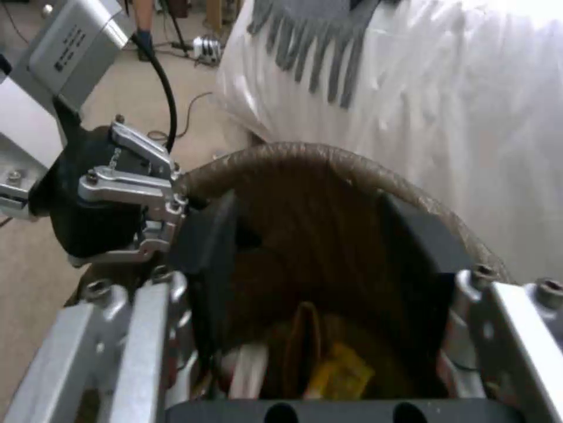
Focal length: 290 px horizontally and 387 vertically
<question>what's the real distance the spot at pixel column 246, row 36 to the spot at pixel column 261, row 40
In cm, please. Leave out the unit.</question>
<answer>8.8</answer>
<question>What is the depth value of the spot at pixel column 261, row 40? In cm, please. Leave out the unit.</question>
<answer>73.2</answer>
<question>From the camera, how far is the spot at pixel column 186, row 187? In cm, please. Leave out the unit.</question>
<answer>21.2</answer>
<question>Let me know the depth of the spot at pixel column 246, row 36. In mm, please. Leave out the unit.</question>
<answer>796</answer>
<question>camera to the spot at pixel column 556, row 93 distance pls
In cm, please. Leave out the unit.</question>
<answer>24.2</answer>
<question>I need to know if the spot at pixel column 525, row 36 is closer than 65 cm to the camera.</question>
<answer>Yes.</answer>
